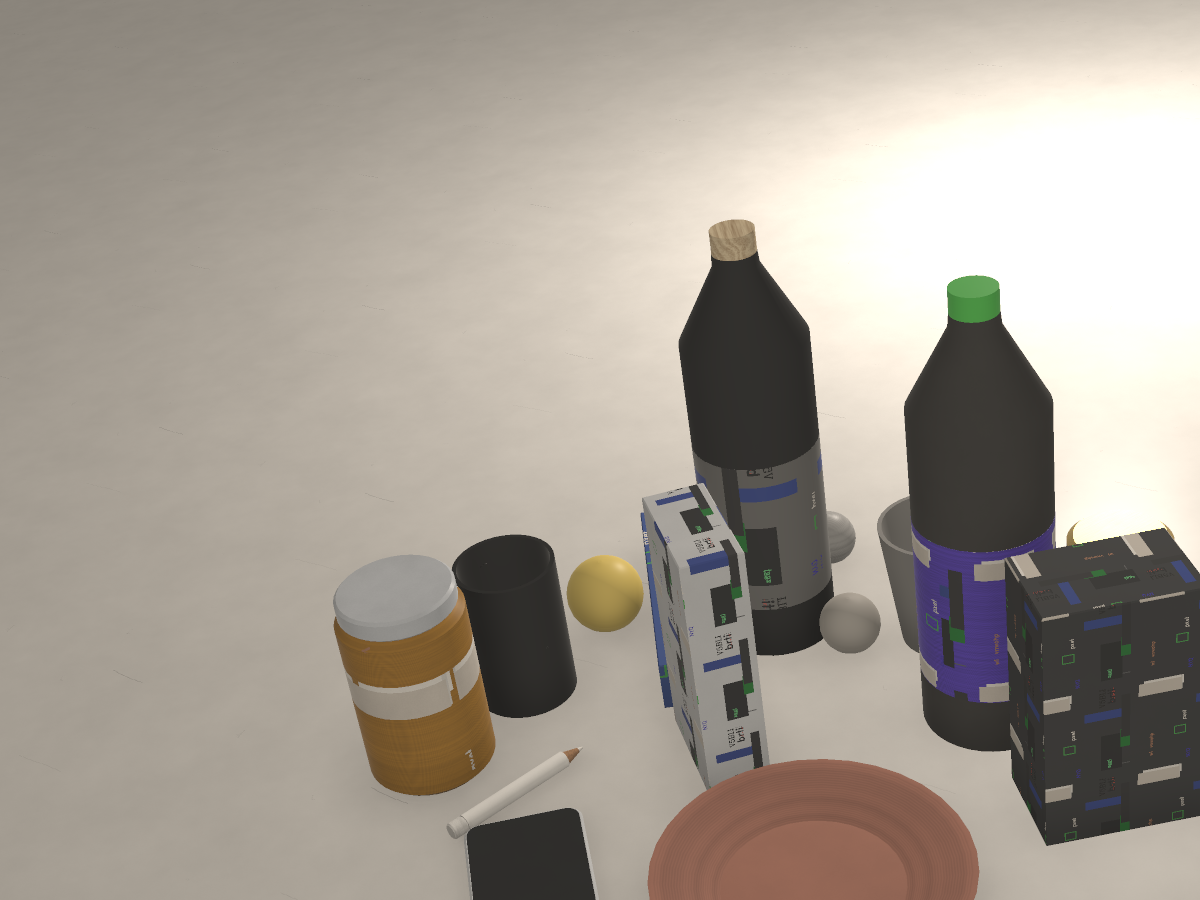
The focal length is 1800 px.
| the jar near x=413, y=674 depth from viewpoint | 45.1 in |
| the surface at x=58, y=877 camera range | 46.6 in |
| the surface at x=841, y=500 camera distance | 56.8 in |
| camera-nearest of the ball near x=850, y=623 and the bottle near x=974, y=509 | The bottle |
